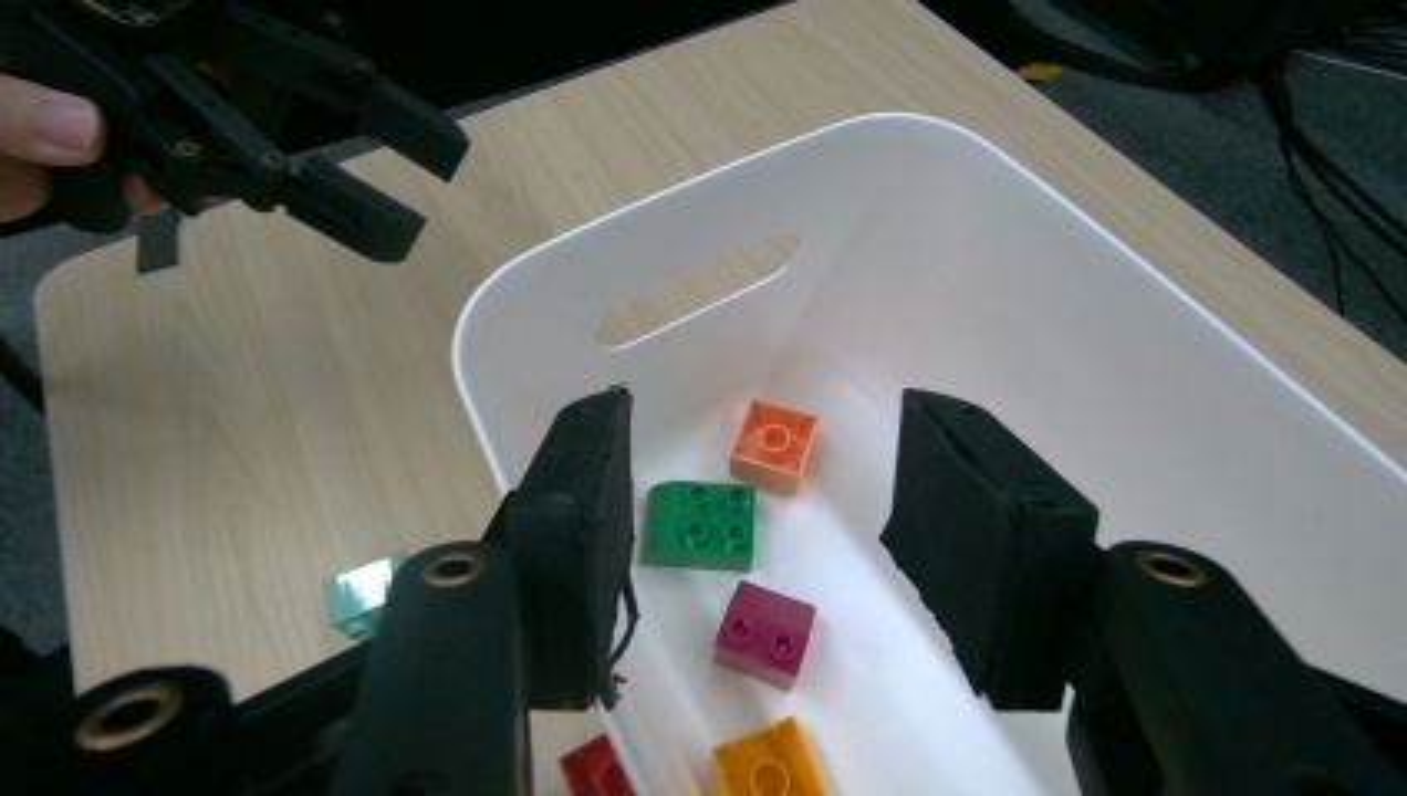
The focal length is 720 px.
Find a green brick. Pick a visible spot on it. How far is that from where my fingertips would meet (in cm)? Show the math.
Where the fingertips would meet: at (759, 439), depth ≈ 11.2 cm
Green brick: at (701, 512), depth ≈ 29.5 cm
Forward = object depth - fingertip depth = 29.5 - 11.2 = 18.3 cm
Right of the fingertips ≈ -0.9 cm
Down from the fingertips ≈ 4.1 cm
Distance = √(forward² + right² + down²) = √(18.3² + (-0.9)² + 4.1²) = 18.8 cm
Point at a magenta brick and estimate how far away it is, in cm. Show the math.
Pixel: (764, 628)
Edges: (750, 673), (778, 595)
Size in the image = √((778 - 750)² + (673 - 595)²) = 83 px
Actual size ≈ 3.0 cm
Depth = focal length × actual size / size in the image = 720 × 3.0 / 83 = 26.0 cm
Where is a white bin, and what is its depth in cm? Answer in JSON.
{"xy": [954, 290], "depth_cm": 26.7}
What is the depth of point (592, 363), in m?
0.255
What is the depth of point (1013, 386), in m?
0.266
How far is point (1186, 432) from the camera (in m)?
0.210
